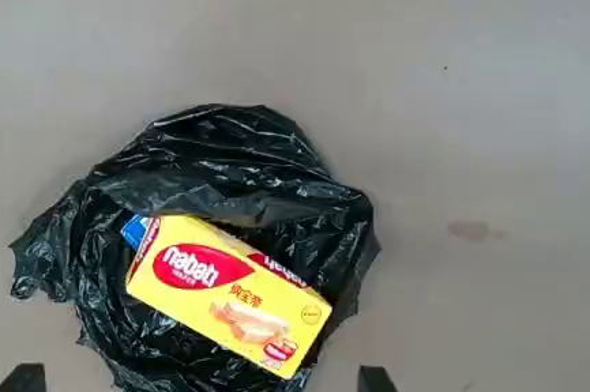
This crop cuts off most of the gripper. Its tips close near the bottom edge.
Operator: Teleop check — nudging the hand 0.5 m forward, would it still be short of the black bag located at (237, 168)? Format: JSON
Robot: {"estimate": false}
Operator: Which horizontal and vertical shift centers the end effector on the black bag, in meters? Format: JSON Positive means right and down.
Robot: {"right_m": 0.006, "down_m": -0.036}
